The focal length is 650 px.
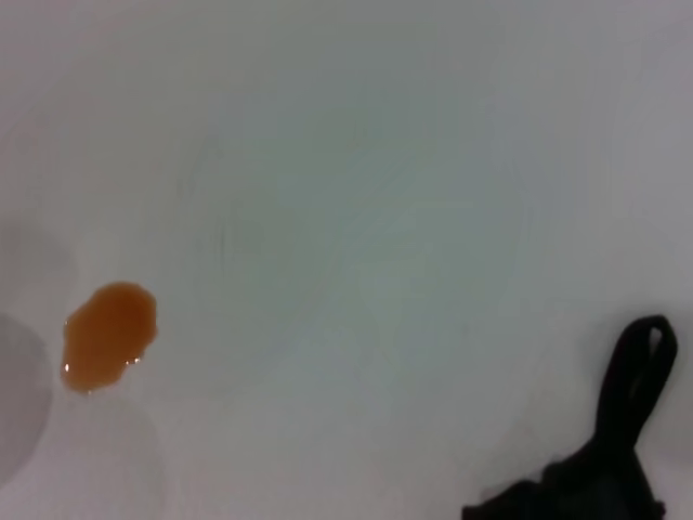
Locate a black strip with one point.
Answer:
[635,389]

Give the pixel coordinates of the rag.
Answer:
[573, 493]

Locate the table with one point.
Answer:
(357,184)

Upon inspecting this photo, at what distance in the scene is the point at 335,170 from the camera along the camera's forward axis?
27.7 centimetres

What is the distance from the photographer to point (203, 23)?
0.999 ft

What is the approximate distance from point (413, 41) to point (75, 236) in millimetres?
169

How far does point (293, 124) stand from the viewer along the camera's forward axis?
0.29 metres

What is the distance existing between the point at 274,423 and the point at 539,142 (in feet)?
0.50

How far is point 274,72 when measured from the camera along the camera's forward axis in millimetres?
294

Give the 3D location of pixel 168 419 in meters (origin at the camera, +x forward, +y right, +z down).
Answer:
(0.255, -0.072, 0.061)

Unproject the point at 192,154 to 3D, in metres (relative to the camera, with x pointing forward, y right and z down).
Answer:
(0.288, -0.071, -0.047)

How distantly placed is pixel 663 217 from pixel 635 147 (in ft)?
0.10

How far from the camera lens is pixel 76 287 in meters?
0.28

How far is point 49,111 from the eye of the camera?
0.30 meters

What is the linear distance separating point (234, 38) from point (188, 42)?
0.02m

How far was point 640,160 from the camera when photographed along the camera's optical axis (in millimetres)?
258

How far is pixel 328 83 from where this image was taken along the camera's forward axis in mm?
288

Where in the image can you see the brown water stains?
[105, 335]
